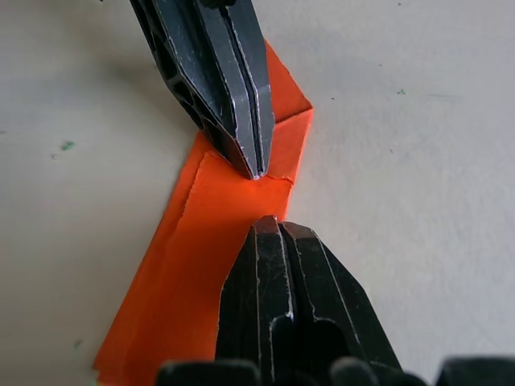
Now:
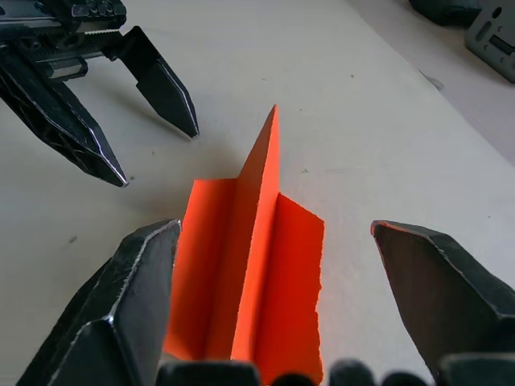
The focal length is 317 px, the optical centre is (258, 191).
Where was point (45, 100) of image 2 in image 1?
moved
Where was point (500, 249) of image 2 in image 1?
out of view
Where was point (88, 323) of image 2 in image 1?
on the gripper
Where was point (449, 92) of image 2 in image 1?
out of view
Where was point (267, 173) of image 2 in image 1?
moved
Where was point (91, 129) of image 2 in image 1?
moved
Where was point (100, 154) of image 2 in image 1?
moved
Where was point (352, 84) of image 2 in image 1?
out of view
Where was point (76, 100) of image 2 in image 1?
moved
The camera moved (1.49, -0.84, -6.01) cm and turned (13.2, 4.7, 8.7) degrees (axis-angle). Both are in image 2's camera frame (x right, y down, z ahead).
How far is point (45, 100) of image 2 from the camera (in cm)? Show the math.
Same point in image 1: it moved, so can't triangulate
Depth by eye ≈ 12.5 cm
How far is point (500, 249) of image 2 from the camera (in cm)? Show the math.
Same point in image 1: out of view, so can't triangulate
Depth by eye ≈ 19.6 cm
